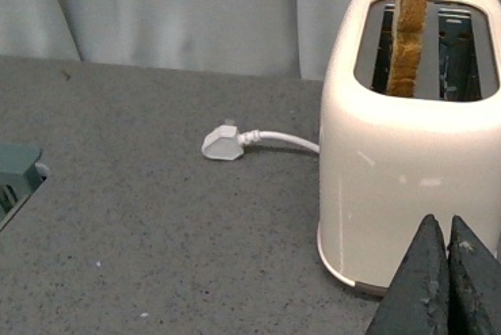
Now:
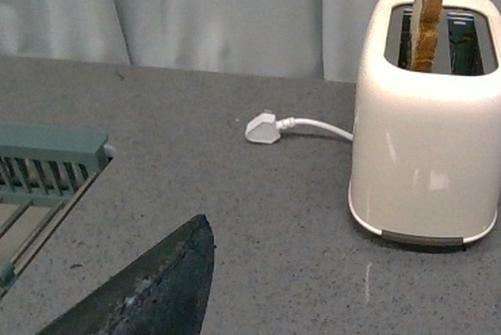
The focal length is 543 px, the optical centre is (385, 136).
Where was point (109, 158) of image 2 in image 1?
[42, 177]
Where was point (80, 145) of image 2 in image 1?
[7, 164]
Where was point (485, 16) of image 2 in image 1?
[485, 14]
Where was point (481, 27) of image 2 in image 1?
[479, 29]
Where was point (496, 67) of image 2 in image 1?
[496, 86]
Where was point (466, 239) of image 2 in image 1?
hidden
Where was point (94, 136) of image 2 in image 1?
[24, 152]
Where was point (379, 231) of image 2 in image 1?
[352, 282]
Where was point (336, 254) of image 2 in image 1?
[300, 308]
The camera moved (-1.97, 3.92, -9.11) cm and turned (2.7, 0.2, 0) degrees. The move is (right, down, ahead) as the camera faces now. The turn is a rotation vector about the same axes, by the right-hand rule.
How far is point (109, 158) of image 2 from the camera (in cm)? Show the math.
In image 1: (42, 177)
Lens distortion: small
With the camera's turn undone = (42, 177) rotated by (-2.7, -0.2, 0) degrees = (38, 203)
Parallax in x = 38 - 109 = -71 px
Pixels from centre = 38 - 385 = -347 px
Depth = (focal length * move right - pixels from centre * move ahead) / parallax = (543 * (-1.97) - (-347) * (-9.11)) / (-71) = (-1069.71 - 3161.17) / (-71) = -4230.88 / (-71) = 59.6 cm
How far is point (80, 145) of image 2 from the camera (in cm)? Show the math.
In image 1: (7, 164)
Lens distortion: small
With the camera's turn undone = (7, 164) rotated by (-2.7, -0.2, 0) degrees = (3, 190)
Parallax in x = 3 - 80 = -77 px
Pixels from centre = 3 - 385 = -382 px
Depth = (focal length * move right - pixels from centre * move ahead) / parallax = (543 * (-1.97) - (-382) * (-9.11)) / (-77) = (-1069.71 - 3480.02) / (-77) = -4549.73 / (-77) = 59.1 cm
